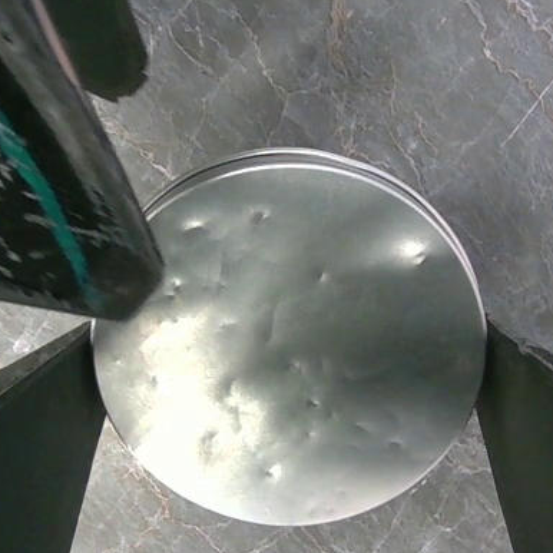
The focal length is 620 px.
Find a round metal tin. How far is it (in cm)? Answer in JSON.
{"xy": [292, 367], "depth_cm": 13.0}
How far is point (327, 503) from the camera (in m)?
0.135
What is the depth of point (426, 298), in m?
0.128
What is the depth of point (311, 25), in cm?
18.4
